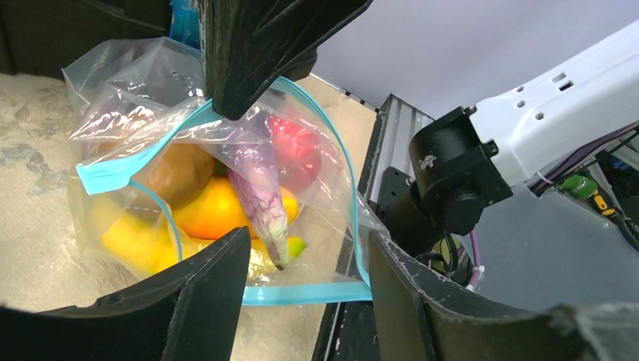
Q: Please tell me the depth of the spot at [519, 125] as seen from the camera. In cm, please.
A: ~24.8 centimeters
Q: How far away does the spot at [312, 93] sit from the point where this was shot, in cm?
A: ~50.7 centimeters
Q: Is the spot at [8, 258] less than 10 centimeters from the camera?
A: no
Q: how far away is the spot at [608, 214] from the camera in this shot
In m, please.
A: ~0.637 meters
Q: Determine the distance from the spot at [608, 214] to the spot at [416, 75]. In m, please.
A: ~0.474 meters
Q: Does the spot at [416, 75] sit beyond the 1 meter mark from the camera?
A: no
